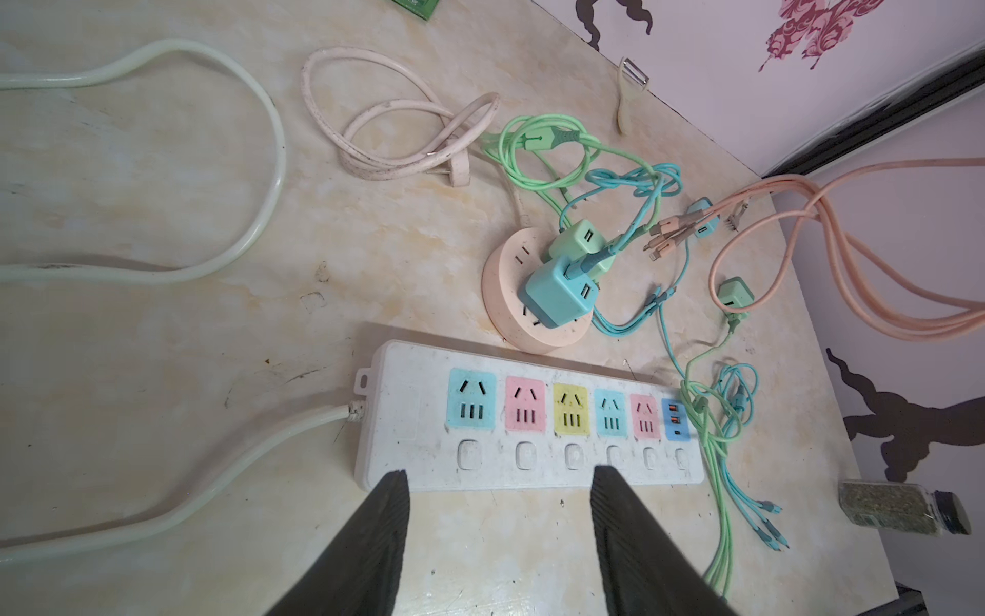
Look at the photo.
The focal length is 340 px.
Input: Where does the white power strip lie, in cm, relative to the point between the gripper's closed fingertips? Use camera axes x right, y down, z forward.
Output: [-1.1, 2.7, 12.8]
Input: Relative to the point where the closed fingertips meet, find the position of the teal adapter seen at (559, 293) along the camera axes x right, y down, z forward. Give the answer in cm.
Output: [4.4, -5.0, 14.8]
